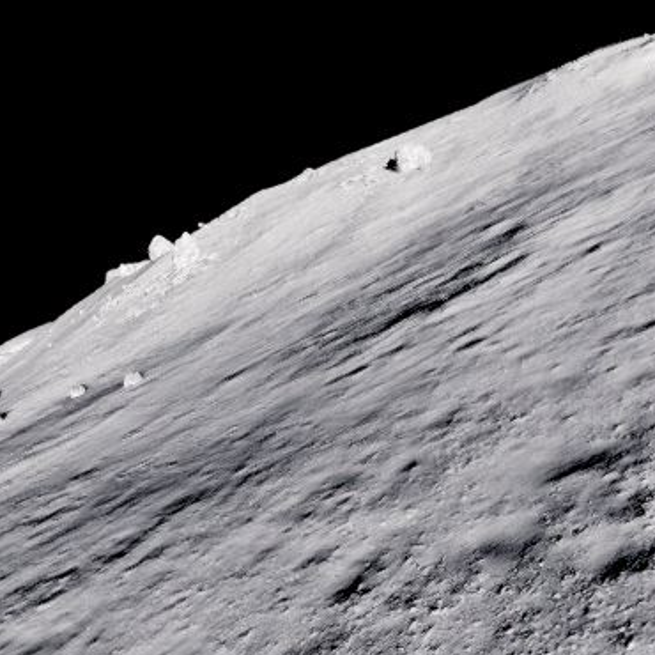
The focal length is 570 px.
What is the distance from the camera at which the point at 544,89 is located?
54.9 meters

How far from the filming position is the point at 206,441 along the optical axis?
15720mm

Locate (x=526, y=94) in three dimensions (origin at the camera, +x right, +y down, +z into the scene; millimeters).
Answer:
(19255, -22505, 57165)

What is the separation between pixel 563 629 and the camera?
5.37 meters

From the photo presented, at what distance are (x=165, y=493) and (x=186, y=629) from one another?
580cm

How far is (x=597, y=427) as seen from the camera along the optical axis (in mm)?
8309

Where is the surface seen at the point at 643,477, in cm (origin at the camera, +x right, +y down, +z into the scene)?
(381, 183, 693)

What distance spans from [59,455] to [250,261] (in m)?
28.9

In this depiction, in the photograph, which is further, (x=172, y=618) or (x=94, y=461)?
(x=94, y=461)

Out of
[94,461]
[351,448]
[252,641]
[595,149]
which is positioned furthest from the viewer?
[595,149]

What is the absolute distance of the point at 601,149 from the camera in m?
31.7

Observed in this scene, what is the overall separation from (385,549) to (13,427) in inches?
1394

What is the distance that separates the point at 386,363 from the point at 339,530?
6943 mm

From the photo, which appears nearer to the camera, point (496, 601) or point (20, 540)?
point (496, 601)

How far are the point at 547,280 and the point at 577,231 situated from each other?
15.0ft

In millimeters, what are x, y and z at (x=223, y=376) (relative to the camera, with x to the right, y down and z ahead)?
(-4242, 2022, 22763)

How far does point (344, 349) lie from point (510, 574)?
1225 cm

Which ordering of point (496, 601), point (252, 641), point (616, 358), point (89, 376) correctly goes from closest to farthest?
point (496, 601), point (252, 641), point (616, 358), point (89, 376)

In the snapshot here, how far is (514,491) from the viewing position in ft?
25.3

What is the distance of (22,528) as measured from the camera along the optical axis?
15.7 metres

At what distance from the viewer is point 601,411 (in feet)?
28.4

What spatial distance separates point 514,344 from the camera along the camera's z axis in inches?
494

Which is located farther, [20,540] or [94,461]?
[94,461]
